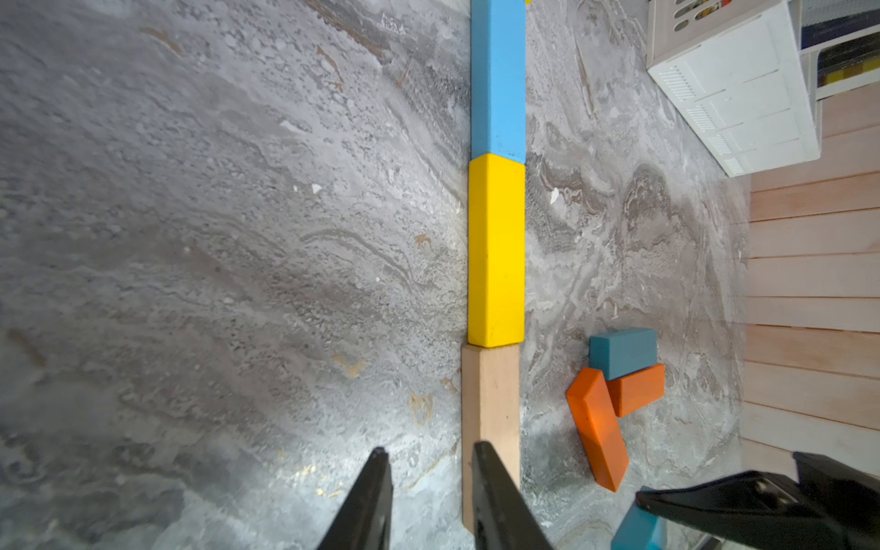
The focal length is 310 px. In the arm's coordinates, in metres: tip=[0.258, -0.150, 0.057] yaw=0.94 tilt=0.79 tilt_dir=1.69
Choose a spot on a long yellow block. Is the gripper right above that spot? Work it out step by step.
Long yellow block: pixel (496, 188)
Going straight down, the gripper lands at: (372, 411)
Gap right in the picture ≈ 0.058 m
Gap up in the picture ≈ 0.095 m
Picture right, in the arm's axes = (cos(yaw), sin(yaw)) = (cos(0.94), sin(0.94)) = (0.590, 0.808)
Picture up, in the arm's axes = (-sin(yaw), cos(yaw)) = (-0.808, 0.590)
Move = gap right * picture right + gap up * picture up = 0.058 * (0.590, 0.808) + 0.095 * (-0.808, 0.590) = (-0.043, 0.103) m
Goal = tip + move = (0.258, -0.150) + (-0.043, 0.103) = (0.215, -0.047) m
Distance to move = sqrt((-0.043)^2 + 0.103^2) = 0.112 m
Lined up (within 0.02 m)? 0.112 >= 0.02, so no
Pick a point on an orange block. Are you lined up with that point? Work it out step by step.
Orange block: pixel (588, 396)
Going straight down, the gripper lands at: (372, 411)
Gap right in the picture ≈ 0.150 m
Gap up in the picture ≈ -0.019 m (measured in the arm's xy plane; from this camera angle, the point appears above the landing spot)
Picture right, in the arm's axes = (cos(yaw), sin(yaw)) = (cos(0.94), sin(0.94)) = (0.590, 0.808)
Picture up, in the arm's axes = (-sin(yaw), cos(yaw)) = (-0.808, 0.590)
Move = gap right * picture right + gap up * picture up = 0.150 * (0.590, 0.808) + (-0.019) * (-0.808, 0.590) = (0.104, 0.110) m
Goal = tip + move = (0.258, -0.150) + (0.104, 0.110) = (0.362, -0.040) m
Distance to move = sqrt(0.104^2 + 0.110^2) = 0.151 m
Lined up (within 0.02 m)? 0.151 >= 0.02, so no
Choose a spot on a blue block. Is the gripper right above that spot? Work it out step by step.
Blue block: pixel (496, 104)
Going straight down, the gripper lands at: (372, 411)
Gap right in the picture ≈ 0.058 m
Gap up in the picture ≈ 0.135 m
Picture right, in the arm's axes = (cos(yaw), sin(yaw)) = (cos(0.94), sin(0.94)) = (0.590, 0.808)
Picture up, in the arm's axes = (-sin(yaw), cos(yaw)) = (-0.808, 0.590)
Move = gap right * picture right + gap up * picture up = 0.058 * (0.590, 0.808) + 0.135 * (-0.808, 0.590) = (-0.075, 0.127) m
Goal = tip + move = (0.258, -0.150) + (-0.075, 0.127) = (0.183, -0.023) m
Distance to move = sqrt((-0.075)^2 + 0.127^2) = 0.147 m
Lined up (within 0.02 m)? 0.147 >= 0.02, so no
